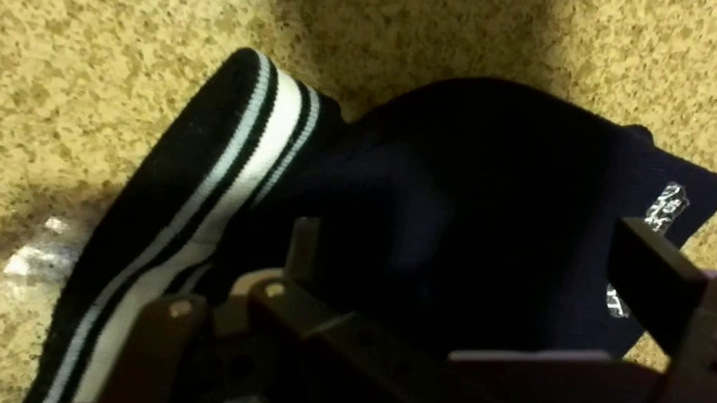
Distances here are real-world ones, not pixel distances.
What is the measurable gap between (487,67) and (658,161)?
102 mm

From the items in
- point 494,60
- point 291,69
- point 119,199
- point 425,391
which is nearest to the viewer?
point 425,391

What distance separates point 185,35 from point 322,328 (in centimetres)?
18.3

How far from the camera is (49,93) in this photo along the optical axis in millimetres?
229

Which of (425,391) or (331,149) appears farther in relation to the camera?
(331,149)

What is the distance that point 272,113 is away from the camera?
0.734 ft

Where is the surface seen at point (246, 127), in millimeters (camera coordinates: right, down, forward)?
(-47, -31, 221)

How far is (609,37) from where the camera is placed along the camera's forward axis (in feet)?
0.92

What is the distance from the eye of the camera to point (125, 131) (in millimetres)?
241

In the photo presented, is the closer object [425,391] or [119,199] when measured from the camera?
[425,391]

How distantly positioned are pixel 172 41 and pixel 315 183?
0.291 feet

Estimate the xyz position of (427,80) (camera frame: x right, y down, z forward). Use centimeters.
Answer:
(3.5, -6.2, 26.6)

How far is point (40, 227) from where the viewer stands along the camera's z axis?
0.800ft

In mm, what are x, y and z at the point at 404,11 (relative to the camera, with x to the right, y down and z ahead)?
(22, -92, 252)

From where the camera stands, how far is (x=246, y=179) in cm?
23.0

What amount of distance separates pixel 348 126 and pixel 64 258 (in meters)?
0.14

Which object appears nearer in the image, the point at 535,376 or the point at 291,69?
the point at 535,376

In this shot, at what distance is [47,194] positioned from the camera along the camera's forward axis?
24.0cm

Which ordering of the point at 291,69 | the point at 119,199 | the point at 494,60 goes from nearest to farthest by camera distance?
the point at 119,199
the point at 291,69
the point at 494,60

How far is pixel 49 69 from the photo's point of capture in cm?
22.6

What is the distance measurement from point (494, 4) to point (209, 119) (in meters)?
0.15

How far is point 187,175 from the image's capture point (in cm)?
22.2

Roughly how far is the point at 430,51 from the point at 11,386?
259 millimetres
